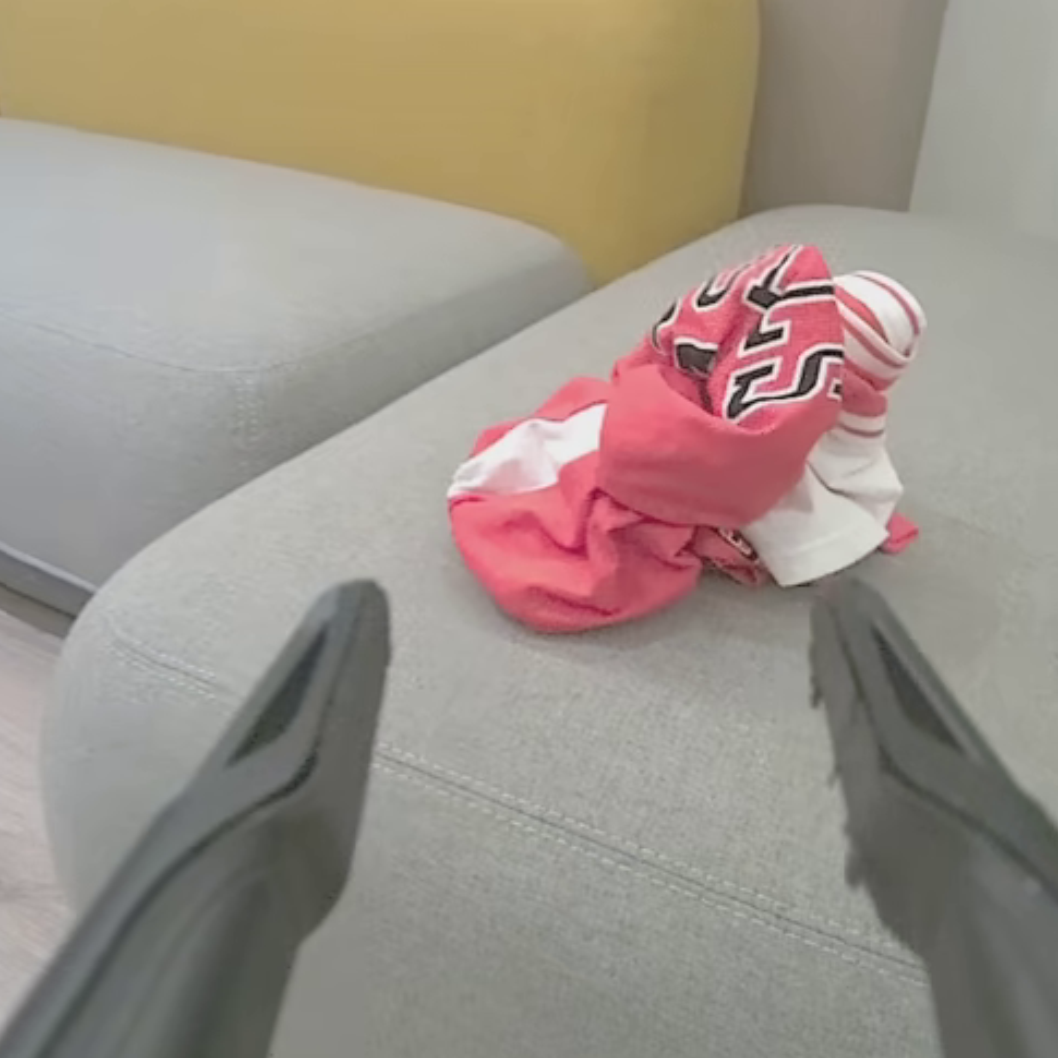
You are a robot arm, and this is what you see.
Longest visible extent of the red cloth? Answer: 18.4cm
